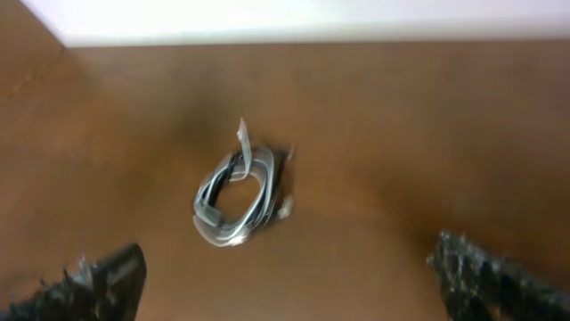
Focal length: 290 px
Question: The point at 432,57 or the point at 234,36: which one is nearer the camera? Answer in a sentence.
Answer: The point at 432,57 is closer to the camera.

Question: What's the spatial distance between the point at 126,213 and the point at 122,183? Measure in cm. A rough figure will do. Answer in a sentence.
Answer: It comes to 6 cm.

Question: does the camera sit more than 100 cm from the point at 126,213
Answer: No

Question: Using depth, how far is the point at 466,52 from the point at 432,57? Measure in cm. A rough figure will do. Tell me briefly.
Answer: Close to 5 cm.

